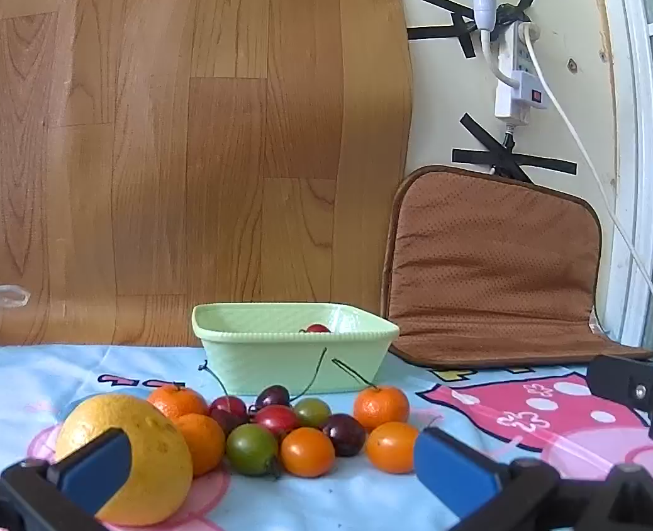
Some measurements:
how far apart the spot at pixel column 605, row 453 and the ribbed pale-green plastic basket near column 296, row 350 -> 0.249 m
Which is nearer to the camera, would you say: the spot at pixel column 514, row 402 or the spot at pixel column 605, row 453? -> the spot at pixel column 605, row 453
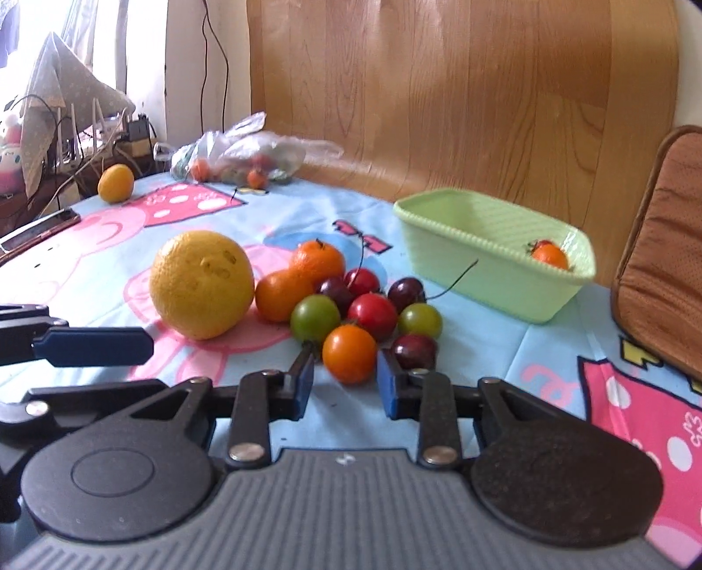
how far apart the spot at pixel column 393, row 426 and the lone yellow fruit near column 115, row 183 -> 0.519 m
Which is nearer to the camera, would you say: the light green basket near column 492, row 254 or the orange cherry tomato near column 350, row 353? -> the orange cherry tomato
